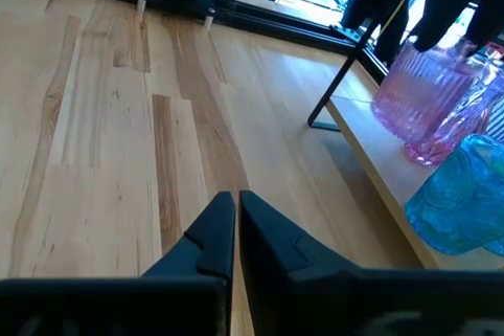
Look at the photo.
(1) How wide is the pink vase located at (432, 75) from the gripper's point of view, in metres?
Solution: Roughly 0.083 m.
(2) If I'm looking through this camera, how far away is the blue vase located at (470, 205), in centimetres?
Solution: Roughly 25.2 cm.
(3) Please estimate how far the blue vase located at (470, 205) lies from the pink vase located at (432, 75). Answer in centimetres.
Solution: Roughly 10.7 cm.
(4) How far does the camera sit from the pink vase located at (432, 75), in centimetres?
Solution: Roughly 27.9 cm.
